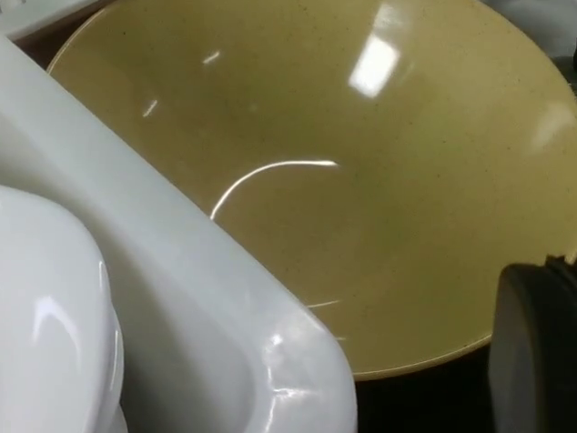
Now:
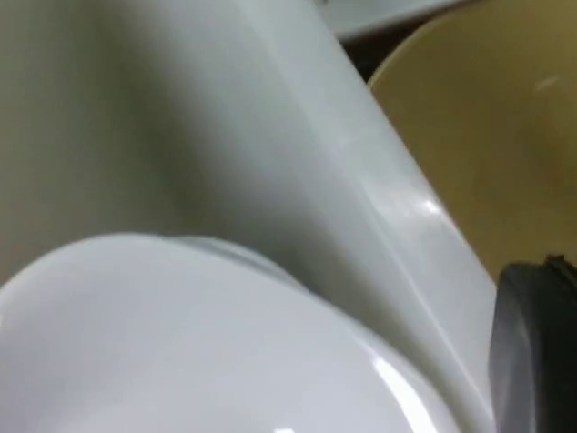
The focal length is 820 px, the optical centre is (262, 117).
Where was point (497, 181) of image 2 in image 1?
[214, 142]
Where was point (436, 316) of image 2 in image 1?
[69, 156]
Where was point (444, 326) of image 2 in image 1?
[76, 160]
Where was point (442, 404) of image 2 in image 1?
[82, 213]
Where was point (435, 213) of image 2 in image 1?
[65, 94]
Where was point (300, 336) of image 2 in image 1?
out of view
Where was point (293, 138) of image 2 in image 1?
out of view
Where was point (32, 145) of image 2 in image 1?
out of view
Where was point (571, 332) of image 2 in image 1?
on the gripper
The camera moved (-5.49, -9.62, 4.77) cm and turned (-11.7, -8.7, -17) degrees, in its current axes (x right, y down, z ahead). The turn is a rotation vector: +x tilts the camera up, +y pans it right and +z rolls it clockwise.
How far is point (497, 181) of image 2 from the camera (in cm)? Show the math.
In image 1: (214, 142)
Lens distortion: small
Without the rotation = (214, 142) rotated by (11.7, 8.7, 17) degrees = (357, -22)
Parallax in y = -22 - 181 = -203 px
Pixels from centre = -22 - 117 = -139 px
Depth = (focal length * move down - pixels from centre * move ahead) / parallax = (820 * (-9.62) - (-139) * 4.77) / (-203) = (-7888.4 - (-663.03)) / (-203) = -7225.37 / (-203) = 35.6 cm
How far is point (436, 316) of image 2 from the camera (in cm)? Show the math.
In image 1: (69, 156)
Lens distortion: small
Without the rotation = (69, 156) rotated by (11.7, 8.7, 17) degrees = (215, -49)
Parallax in y = -49 - 316 = -365 px
Pixels from centre = -49 - 117 = -166 px
Depth = (focal length * move down - pixels from centre * move ahead) / parallax = (820 * (-9.62) - (-166) * 4.77) / (-365) = (-7888.4 - (-791.82)) / (-365) = -7096.58 / (-365) = 19.4 cm
